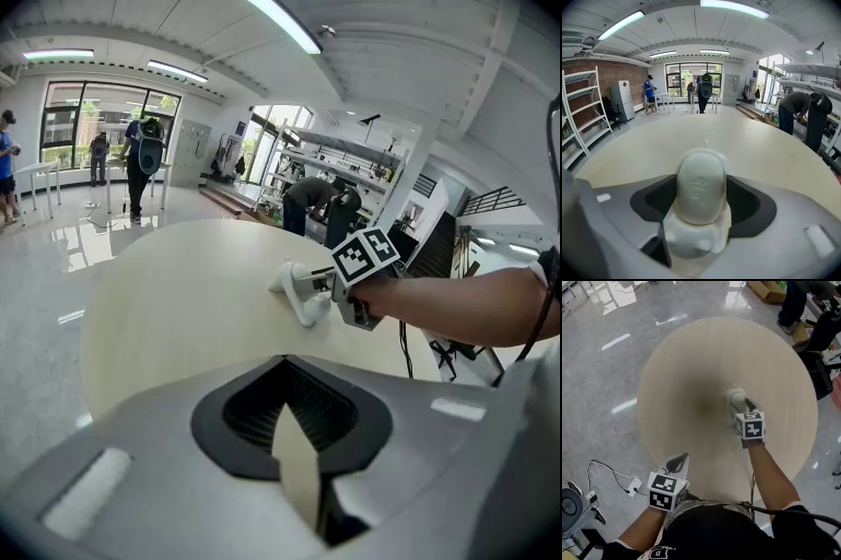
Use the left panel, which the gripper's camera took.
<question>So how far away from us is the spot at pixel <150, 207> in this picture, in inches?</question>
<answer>~90.3in</answer>
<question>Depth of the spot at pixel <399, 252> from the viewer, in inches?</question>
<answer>~133.5in</answer>
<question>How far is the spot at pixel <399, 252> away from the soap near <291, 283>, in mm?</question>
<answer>~4177mm</answer>
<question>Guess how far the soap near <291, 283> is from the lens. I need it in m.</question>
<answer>~0.367m</answer>
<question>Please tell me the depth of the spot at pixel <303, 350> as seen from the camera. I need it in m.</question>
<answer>~0.291m</answer>
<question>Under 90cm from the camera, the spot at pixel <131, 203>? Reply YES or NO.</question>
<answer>NO</answer>
